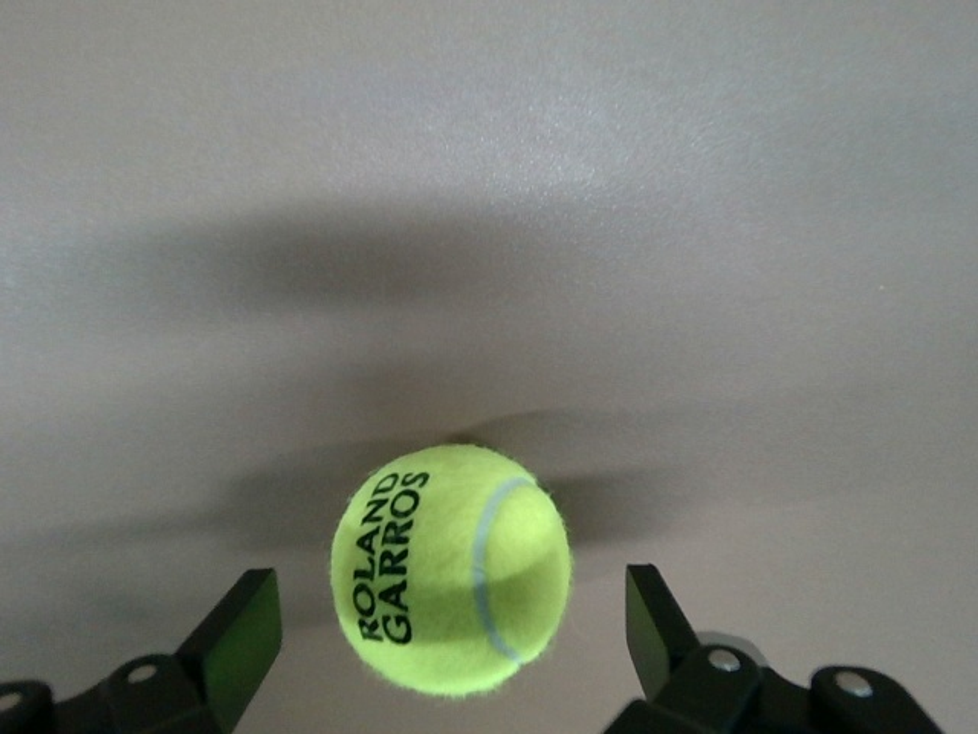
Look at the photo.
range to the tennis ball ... 0.14 m
